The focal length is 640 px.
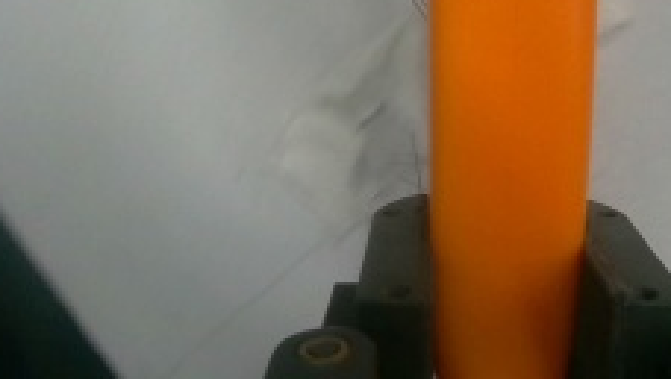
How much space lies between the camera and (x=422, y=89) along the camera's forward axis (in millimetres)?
189

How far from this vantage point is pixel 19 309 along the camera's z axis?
0.711ft

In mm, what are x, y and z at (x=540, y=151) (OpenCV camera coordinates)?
(26, -5, 80)

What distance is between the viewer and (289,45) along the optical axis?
20.1cm

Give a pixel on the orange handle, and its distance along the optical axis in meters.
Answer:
(513, 157), 0.080 meters

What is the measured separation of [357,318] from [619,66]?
142mm

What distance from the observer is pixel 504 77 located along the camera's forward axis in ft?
0.258

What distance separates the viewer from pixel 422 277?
80mm

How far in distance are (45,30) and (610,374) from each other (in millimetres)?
205

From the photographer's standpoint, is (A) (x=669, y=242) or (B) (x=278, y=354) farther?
(A) (x=669, y=242)

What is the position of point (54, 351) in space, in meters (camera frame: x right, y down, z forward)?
(-0.085, 0.050, 0.211)

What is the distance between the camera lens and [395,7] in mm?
197

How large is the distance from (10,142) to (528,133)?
183 millimetres

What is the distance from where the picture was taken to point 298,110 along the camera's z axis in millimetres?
197

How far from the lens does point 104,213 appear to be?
0.671 feet

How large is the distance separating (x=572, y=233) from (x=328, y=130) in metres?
0.118

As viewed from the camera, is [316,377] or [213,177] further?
[213,177]

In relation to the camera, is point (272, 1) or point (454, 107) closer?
point (454, 107)
